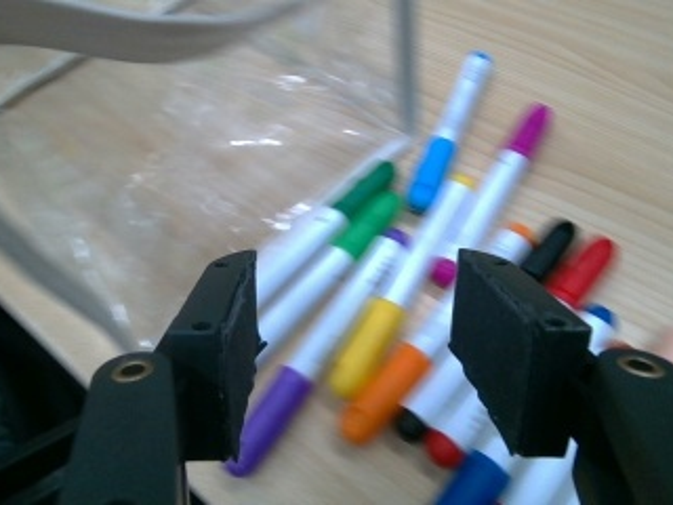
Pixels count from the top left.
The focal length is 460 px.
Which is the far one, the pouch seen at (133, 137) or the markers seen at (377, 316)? The pouch is farther.
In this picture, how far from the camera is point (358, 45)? Looks like 0.332 meters.
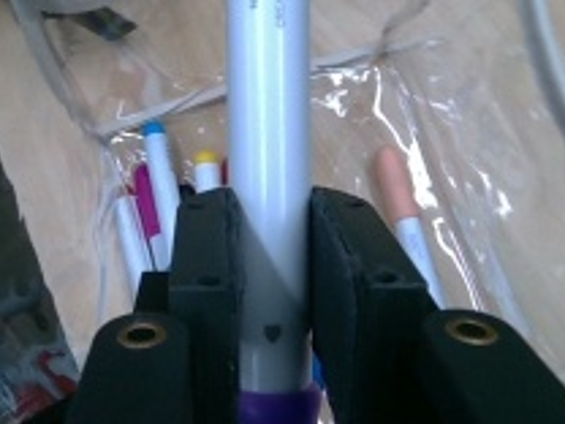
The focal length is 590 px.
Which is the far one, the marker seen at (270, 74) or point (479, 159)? Point (479, 159) is farther.
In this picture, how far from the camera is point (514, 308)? Looks like 0.349 meters.
